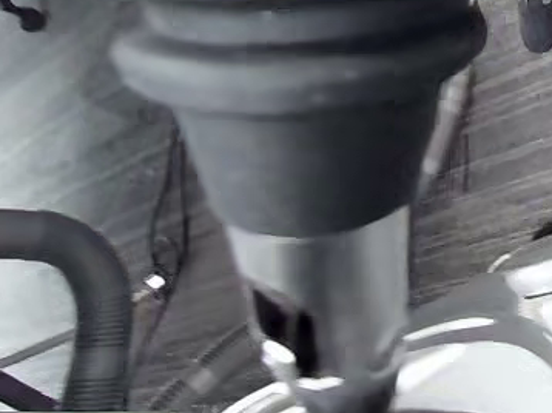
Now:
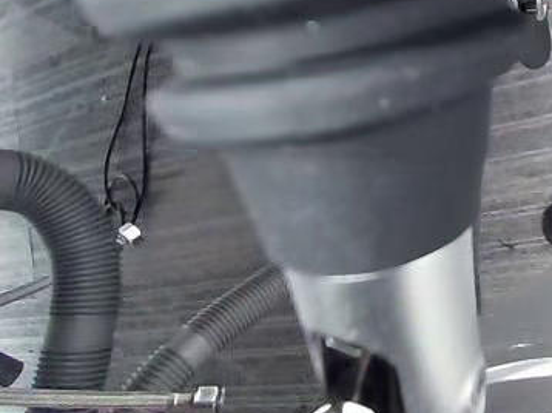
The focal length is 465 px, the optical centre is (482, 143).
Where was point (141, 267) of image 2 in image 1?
[185, 322]
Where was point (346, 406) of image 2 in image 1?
moved
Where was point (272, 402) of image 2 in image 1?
out of view
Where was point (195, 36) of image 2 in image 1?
on the gripper
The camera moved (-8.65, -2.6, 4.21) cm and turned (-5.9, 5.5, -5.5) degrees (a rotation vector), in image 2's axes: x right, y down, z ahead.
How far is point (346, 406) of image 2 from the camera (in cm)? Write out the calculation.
In image 1: it moved, so can't triangulate
Estimated depth ≈ 6.2 cm
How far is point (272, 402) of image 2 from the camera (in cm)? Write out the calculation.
In image 1: out of view, so can't triangulate
Estimated depth ≈ 69.3 cm
